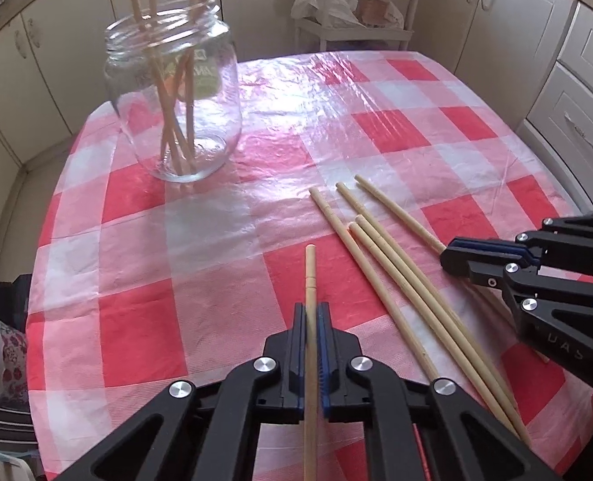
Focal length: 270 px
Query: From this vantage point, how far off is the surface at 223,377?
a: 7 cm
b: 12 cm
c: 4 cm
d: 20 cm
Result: b
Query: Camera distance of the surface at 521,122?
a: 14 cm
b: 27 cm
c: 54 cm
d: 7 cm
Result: c
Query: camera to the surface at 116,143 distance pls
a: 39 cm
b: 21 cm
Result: b
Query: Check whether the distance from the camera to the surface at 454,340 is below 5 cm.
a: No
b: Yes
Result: a
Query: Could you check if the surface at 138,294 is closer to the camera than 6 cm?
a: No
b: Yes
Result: a
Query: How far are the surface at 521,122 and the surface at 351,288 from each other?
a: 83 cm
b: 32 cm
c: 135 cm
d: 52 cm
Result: a
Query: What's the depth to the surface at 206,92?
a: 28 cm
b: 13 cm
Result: b
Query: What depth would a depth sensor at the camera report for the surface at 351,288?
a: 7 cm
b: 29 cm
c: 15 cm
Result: c
